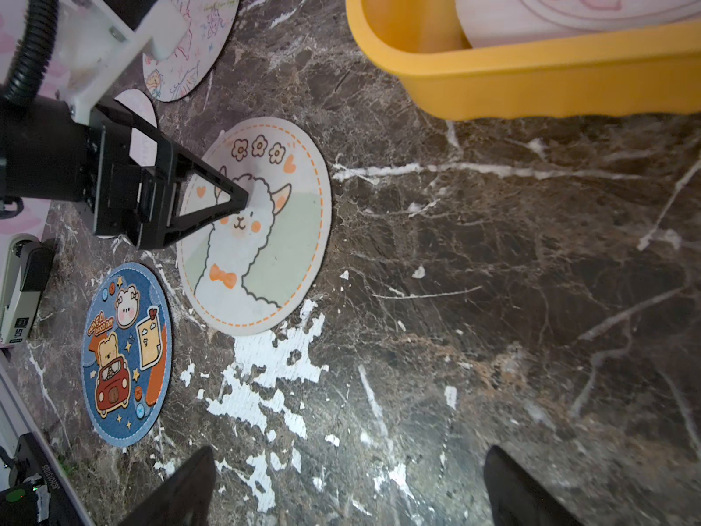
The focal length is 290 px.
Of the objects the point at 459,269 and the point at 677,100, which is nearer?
the point at 677,100

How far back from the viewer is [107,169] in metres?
0.178

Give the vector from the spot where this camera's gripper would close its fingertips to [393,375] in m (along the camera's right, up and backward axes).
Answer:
(0.023, -0.015, -0.090)

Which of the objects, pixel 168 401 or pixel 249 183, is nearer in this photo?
pixel 249 183

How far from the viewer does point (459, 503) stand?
16.0 centimetres

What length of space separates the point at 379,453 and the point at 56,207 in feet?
1.863

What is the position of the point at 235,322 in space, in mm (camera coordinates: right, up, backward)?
(-97, -47, -248)

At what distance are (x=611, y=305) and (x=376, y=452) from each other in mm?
148

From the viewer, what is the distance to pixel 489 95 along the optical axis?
0.136 metres

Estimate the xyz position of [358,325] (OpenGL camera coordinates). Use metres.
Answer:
(0.005, -0.039, -0.198)

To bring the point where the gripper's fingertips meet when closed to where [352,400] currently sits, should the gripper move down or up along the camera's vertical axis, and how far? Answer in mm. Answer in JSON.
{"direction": "down", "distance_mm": 34}

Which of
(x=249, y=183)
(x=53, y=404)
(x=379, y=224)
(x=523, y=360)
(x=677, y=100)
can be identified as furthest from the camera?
(x=53, y=404)

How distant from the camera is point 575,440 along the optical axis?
0.466 feet

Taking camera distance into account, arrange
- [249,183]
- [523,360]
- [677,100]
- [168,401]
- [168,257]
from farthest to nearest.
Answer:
1. [168,257]
2. [168,401]
3. [249,183]
4. [523,360]
5. [677,100]

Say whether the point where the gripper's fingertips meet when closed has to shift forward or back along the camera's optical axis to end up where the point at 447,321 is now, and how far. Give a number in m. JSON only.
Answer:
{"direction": "forward", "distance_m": 0.079}

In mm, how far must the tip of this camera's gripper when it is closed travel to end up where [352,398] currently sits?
106

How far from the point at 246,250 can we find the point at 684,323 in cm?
26.5

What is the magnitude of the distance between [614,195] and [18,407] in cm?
73.0

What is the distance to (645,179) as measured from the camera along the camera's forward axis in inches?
5.51

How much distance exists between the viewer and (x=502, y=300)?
0.162m

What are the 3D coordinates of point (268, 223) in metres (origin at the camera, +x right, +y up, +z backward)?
(-0.068, 0.031, -0.242)

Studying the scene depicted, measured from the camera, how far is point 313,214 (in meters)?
0.223

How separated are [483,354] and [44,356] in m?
0.570

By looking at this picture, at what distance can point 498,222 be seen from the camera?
166 mm

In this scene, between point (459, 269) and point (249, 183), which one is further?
point (249, 183)

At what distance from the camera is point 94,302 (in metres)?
0.357
